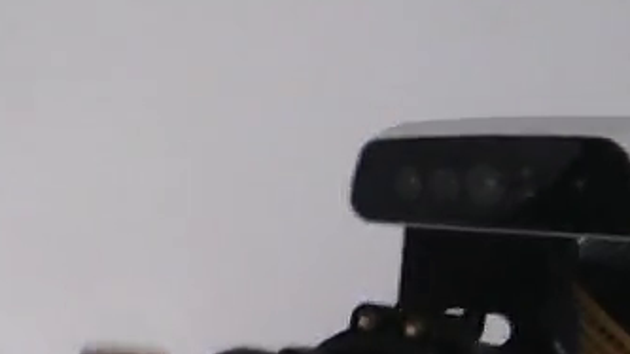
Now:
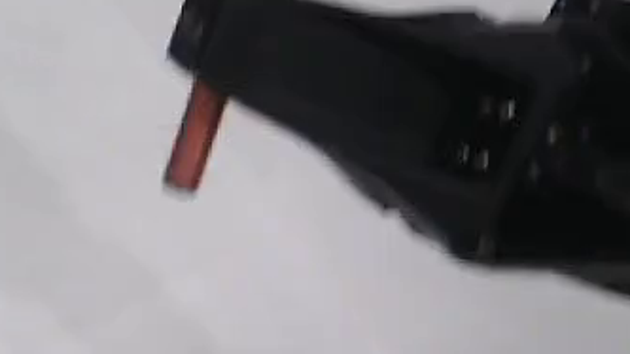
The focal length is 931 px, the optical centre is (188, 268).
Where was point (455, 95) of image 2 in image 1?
moved
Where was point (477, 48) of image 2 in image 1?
moved
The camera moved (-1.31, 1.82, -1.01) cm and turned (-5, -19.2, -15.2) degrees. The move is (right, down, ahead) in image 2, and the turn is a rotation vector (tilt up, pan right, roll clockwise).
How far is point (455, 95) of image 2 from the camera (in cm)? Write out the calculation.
Match in image 1: it moved, so can't triangulate
Depth ≈ 21.2 cm
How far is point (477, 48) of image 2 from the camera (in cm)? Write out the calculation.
Match in image 1: it moved, so can't triangulate
Depth ≈ 20.9 cm
